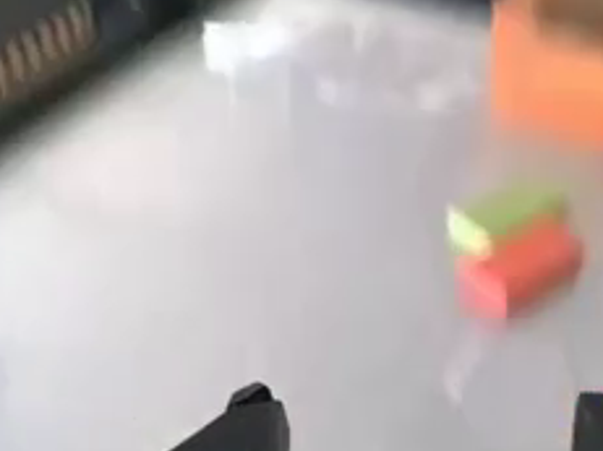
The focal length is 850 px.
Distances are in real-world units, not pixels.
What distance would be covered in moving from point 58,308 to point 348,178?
0.172 metres

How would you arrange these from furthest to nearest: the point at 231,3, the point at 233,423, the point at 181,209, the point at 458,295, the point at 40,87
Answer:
the point at 231,3 > the point at 40,87 > the point at 181,209 > the point at 458,295 > the point at 233,423

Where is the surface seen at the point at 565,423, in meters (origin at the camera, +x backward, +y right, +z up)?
(-0.341, 0.110, -0.083)

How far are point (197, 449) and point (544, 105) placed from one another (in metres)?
0.460

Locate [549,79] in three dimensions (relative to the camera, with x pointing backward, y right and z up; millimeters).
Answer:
(-499, 148, 86)

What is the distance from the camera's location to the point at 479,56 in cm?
59.0

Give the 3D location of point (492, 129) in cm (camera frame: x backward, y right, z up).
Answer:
(-51.8, 11.8, 5.9)

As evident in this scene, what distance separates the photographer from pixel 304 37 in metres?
0.598

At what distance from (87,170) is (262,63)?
0.154m

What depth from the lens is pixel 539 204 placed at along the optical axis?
43.5 centimetres

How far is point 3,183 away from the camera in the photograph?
1.490 feet

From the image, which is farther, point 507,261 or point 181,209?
point 181,209

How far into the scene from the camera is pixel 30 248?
16.28 inches

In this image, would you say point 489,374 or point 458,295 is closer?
point 489,374

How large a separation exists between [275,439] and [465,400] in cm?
27.2

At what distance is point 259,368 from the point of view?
0.359 metres

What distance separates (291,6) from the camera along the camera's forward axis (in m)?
0.634

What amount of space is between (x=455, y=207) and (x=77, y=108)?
0.759 ft

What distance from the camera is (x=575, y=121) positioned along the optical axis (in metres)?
0.503

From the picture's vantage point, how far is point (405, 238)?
432 millimetres

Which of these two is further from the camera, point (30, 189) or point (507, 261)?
point (30, 189)

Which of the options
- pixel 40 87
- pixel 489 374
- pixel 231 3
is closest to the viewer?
pixel 489 374

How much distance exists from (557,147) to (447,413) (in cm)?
22.5
